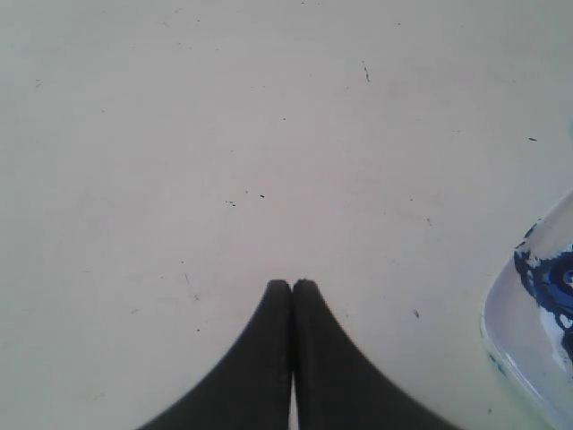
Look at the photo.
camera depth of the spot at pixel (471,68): 461mm
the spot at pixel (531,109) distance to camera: 408mm
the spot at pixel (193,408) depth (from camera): 63mm
